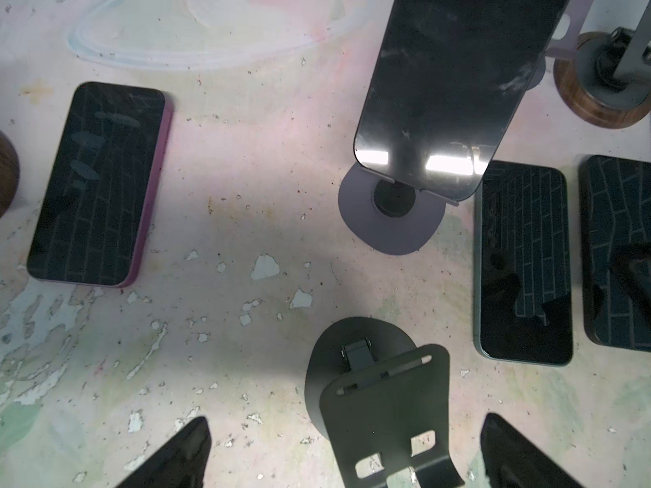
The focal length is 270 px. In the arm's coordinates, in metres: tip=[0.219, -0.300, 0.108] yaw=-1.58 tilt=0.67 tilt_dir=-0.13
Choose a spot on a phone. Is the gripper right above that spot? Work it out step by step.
Phone: pixel (96, 210)
Spot straight below the gripper: (337, 414)
Error right in the image ≈ -0.168 m
Error up in the image ≈ 0.111 m
Image right, in the arm's axes = (cos(yaw), sin(yaw)) = (cos(-1.58), sin(-1.58)) = (-0.009, -1.000)
Image up, in the arm's axes = (-sin(yaw), cos(yaw)) = (1.000, -0.009)
Move = error right × image right + error up × image up = -0.168 × (-0.009, -1.000) + 0.111 × (1.000, -0.009) = (0.113, 0.167) m
New position = tip + move = (0.219, -0.300) + (0.113, 0.167) = (0.332, -0.133) m
Length of the move = √(0.113² + 0.167²) = 0.202 m
Lined up (within 0.02 m)? 0.202 ≥ 0.02, so no
